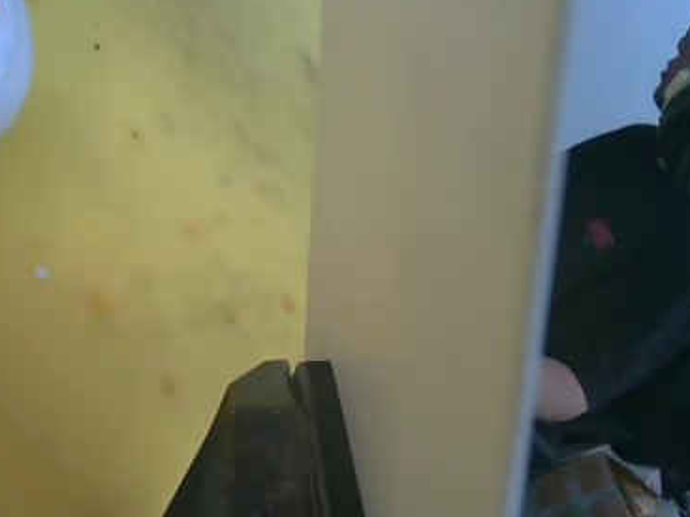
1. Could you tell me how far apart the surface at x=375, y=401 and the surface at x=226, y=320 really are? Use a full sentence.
From the surface at x=375, y=401 to the surface at x=226, y=320 it is 131 millimeters.
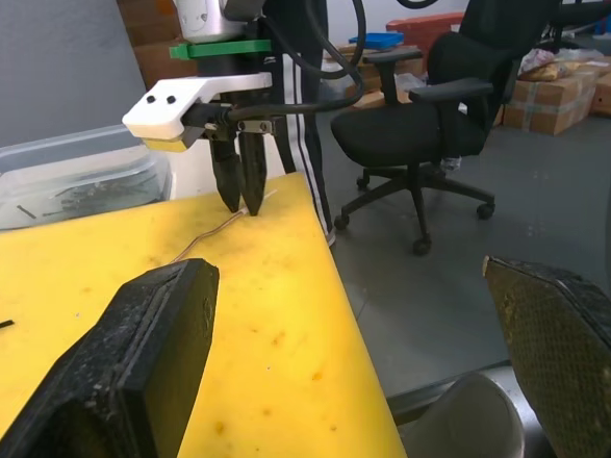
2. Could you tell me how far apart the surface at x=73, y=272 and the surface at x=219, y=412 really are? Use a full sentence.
From the surface at x=73, y=272 to the surface at x=219, y=412 it is 191 millimeters.
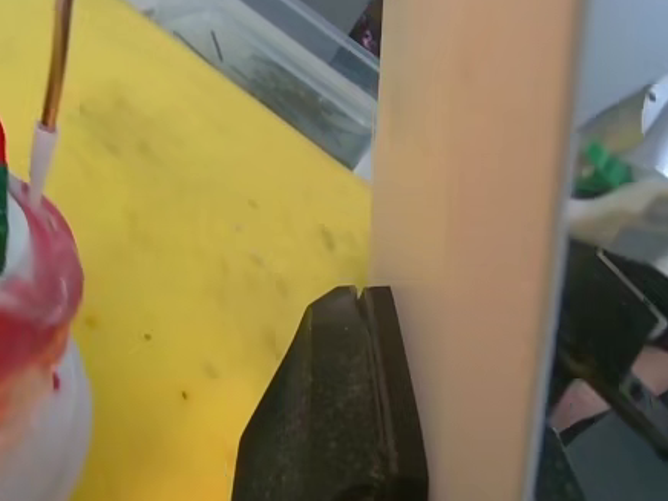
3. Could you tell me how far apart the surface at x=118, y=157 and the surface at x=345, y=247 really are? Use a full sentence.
From the surface at x=118, y=157 to the surface at x=345, y=247 it is 134 millimeters.
